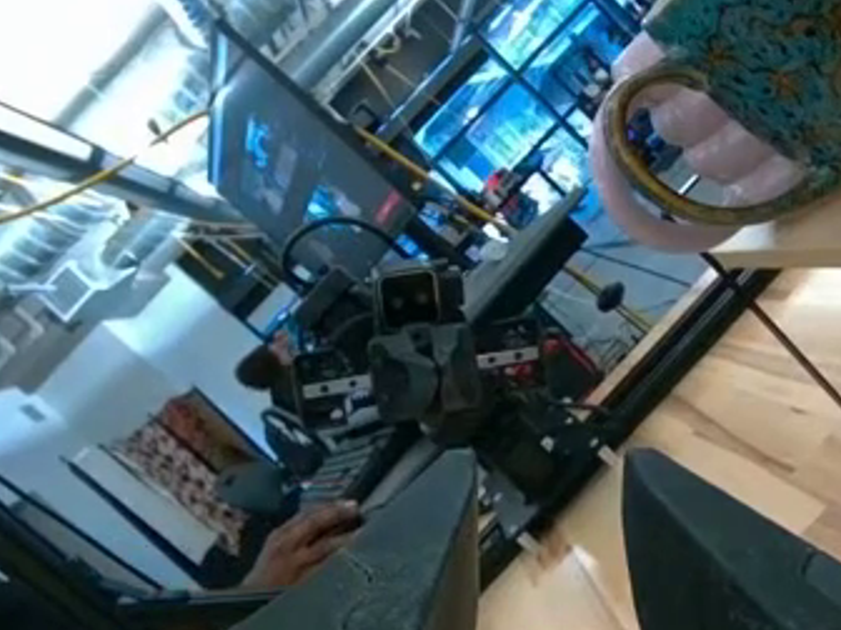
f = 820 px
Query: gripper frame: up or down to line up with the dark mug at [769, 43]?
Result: Shift up.
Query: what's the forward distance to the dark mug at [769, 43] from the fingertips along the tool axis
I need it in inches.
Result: The dark mug at [769, 43] is 6.8 in ahead.
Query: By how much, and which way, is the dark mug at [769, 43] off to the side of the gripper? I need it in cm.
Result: That's 7.8 cm to the right.
